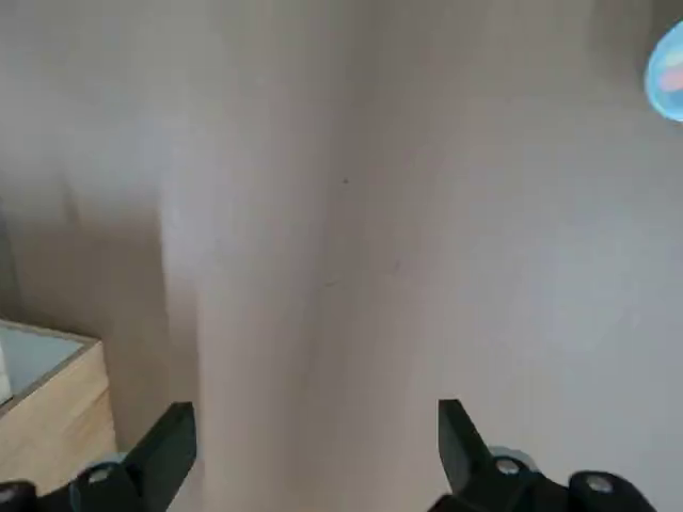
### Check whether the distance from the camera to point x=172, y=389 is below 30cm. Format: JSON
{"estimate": false}

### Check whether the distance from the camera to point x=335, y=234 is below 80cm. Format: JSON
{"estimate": true}

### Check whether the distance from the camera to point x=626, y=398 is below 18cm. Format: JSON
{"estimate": false}

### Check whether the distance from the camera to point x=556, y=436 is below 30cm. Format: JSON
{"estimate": false}

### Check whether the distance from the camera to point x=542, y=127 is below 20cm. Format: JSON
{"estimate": false}

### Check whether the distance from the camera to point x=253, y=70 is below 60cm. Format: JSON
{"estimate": true}

